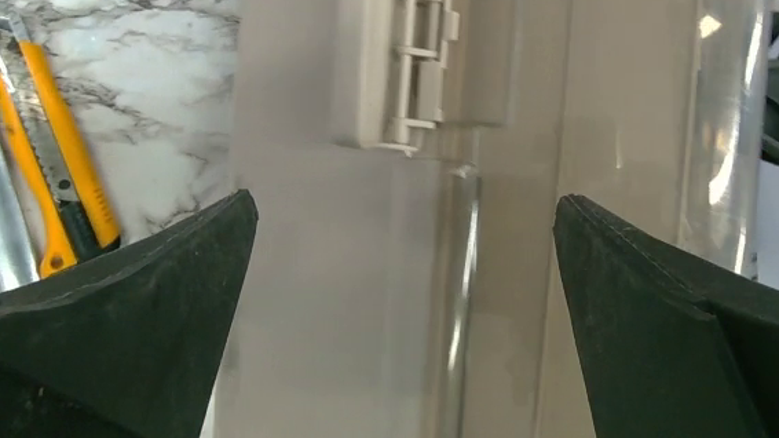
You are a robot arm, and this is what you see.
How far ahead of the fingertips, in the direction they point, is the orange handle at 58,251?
53 mm
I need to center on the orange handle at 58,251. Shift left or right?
left
